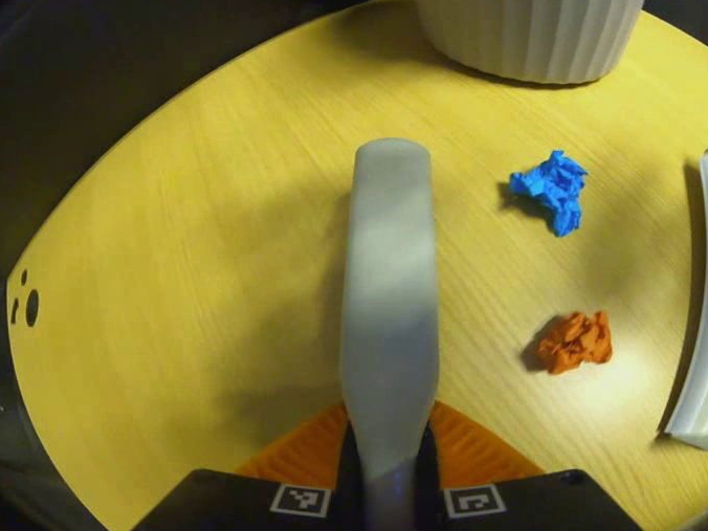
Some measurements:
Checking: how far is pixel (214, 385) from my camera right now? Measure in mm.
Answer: It's roughly 173 millimeters from the lens.
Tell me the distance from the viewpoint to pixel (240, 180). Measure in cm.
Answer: The depth is 20.7 centimeters.
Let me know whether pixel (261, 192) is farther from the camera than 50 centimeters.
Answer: nope
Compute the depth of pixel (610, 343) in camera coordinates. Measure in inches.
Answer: It's about 4.9 inches away.
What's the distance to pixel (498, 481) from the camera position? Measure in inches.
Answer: Somewhere near 2.9 inches.
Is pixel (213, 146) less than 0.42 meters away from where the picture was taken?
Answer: yep
